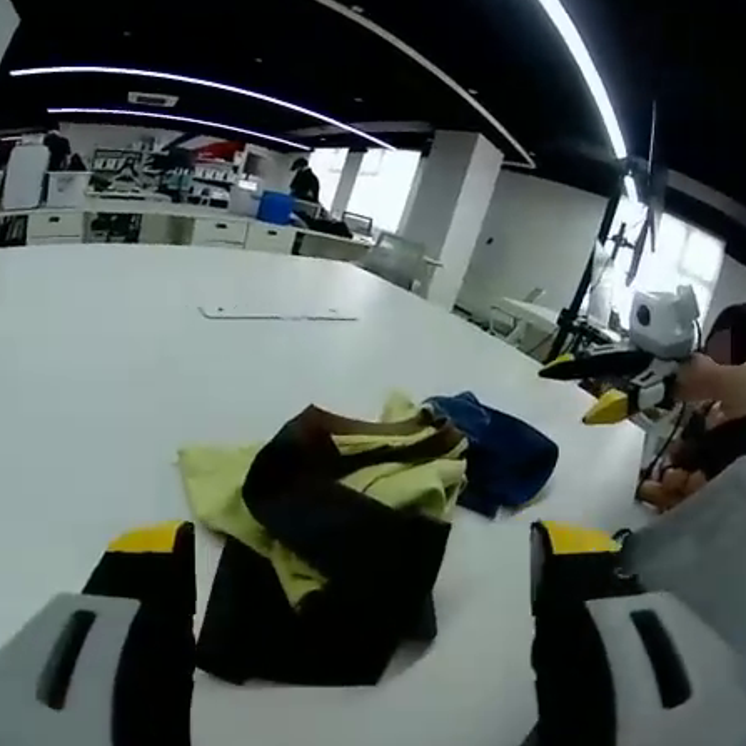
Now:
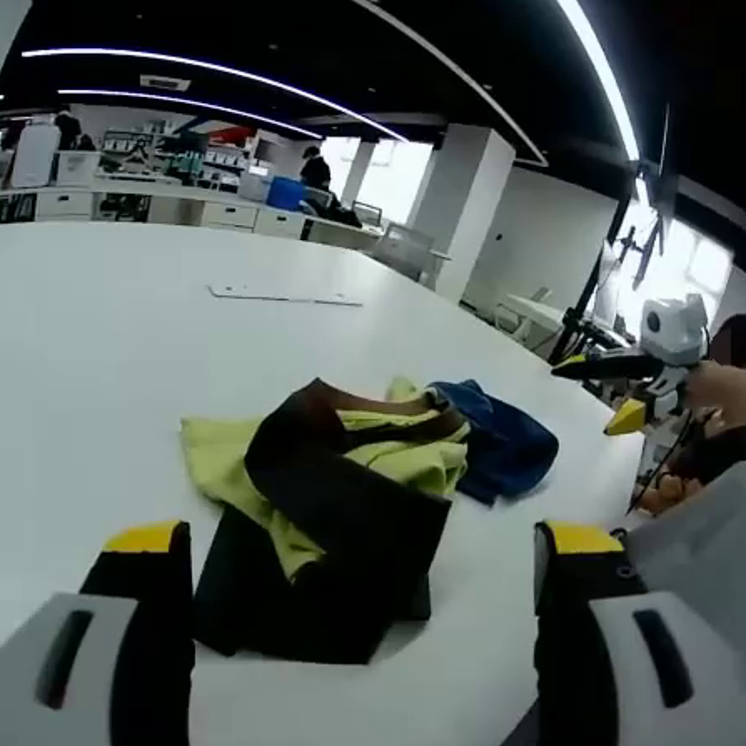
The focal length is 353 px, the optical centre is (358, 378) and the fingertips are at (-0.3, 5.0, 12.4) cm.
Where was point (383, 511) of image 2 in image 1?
[383, 537]
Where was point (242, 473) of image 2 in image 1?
[241, 503]
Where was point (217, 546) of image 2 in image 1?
[221, 577]
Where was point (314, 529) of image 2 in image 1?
[316, 558]
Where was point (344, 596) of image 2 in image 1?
[349, 621]
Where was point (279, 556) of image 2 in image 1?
[282, 585]
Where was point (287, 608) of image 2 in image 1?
[293, 636]
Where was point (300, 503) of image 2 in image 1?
[300, 532]
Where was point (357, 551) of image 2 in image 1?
[360, 577]
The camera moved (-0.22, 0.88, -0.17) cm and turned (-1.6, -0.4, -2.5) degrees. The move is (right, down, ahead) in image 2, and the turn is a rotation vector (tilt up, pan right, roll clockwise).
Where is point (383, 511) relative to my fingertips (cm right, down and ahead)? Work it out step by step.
Same point in image 1: (383, 537)
Lens distortion: too large to triangulate
Estimated depth ≈ 16.4 cm
Right of the camera ≈ 1.2 cm
Down from the camera ≈ 6.5 cm
From the fingertips = (right, down, depth) - fingertips = (1.2, 6.5, 16.4) - (-0.3, 5.0, 12.4) = (1.5, 1.5, 4.0) cm
Would closing now pinch that exact spot? no
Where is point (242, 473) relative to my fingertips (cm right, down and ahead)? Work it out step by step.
Same point in image 1: (241, 503)
Lens distortion: too large to triangulate
Estimated depth ≈ 21.5 cm
Right of the camera ≈ -7.5 cm
Down from the camera ≈ 6.1 cm
From the fingertips = (right, down, depth) - fingertips = (-7.5, 6.1, 21.5) - (-0.3, 5.0, 12.4) = (-7.2, 1.1, 9.1) cm
Would closing now pinch that exact spot? no
